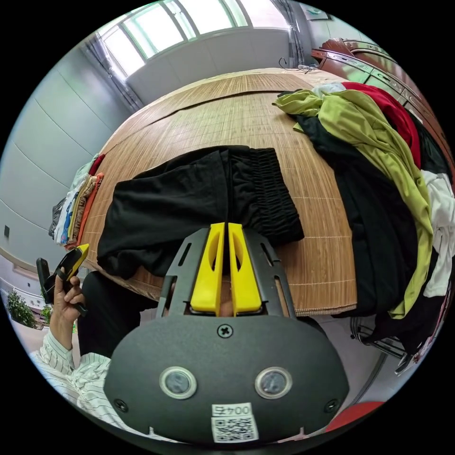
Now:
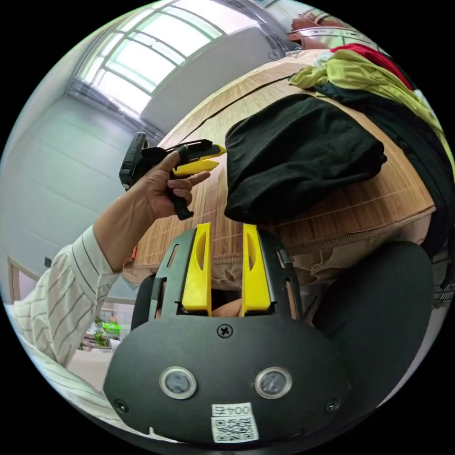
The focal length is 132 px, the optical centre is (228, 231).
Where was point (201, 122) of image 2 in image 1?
[173, 111]
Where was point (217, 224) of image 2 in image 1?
hidden
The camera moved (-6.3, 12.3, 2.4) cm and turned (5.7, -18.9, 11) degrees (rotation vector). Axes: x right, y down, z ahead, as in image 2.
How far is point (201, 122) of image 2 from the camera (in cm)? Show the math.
Same point in image 1: (173, 111)
Lens distortion: too large to triangulate
Estimated depth ≈ 70.0 cm
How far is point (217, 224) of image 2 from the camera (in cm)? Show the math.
Same point in image 1: hidden, so can't triangulate
Estimated depth ≈ 29.6 cm
